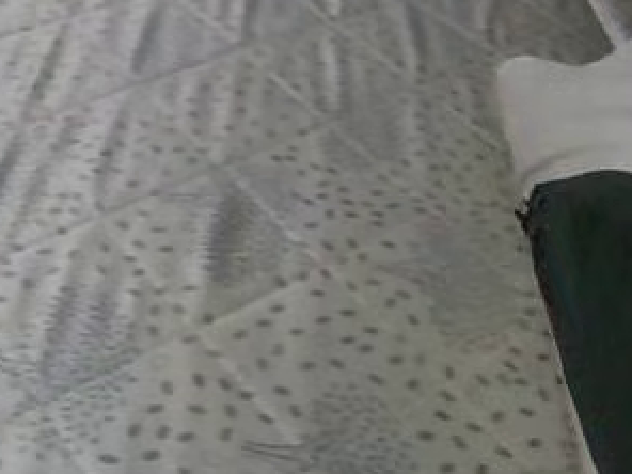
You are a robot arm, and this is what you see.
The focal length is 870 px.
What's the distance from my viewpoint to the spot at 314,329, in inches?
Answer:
Looks like 20.7 inches.
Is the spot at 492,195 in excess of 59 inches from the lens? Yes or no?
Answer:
No
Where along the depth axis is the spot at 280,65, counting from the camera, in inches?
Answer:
Close to 26.9 inches.
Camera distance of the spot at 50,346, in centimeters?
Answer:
47.6 centimeters, roughly.
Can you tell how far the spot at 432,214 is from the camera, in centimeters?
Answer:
I'd say 61.2 centimeters.
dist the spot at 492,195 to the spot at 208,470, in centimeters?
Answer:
~29.6 centimeters
